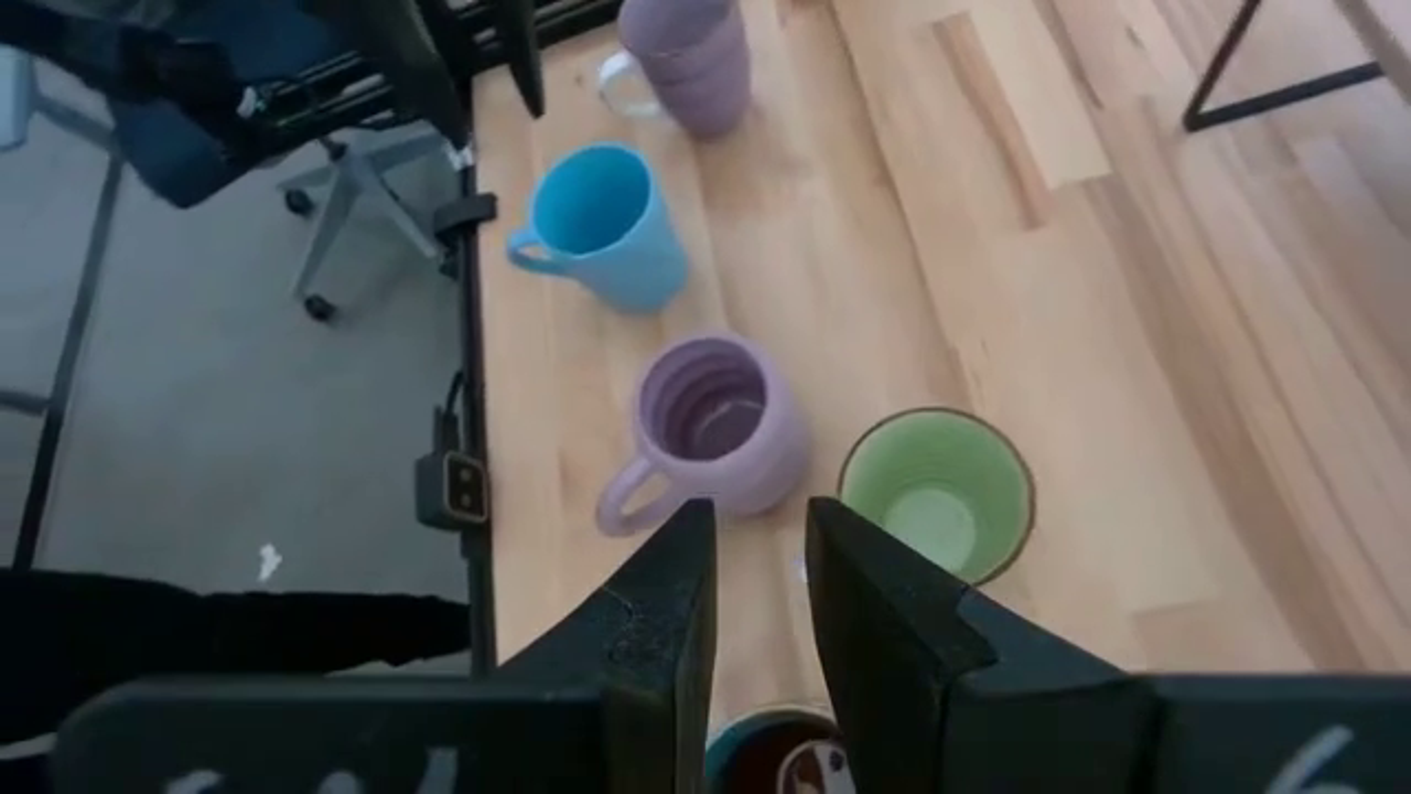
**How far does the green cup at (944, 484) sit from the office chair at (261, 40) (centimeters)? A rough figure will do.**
156

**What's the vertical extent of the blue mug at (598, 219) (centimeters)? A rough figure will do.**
10

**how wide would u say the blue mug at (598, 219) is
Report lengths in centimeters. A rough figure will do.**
11

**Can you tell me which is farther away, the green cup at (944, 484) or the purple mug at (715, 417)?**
purple mug

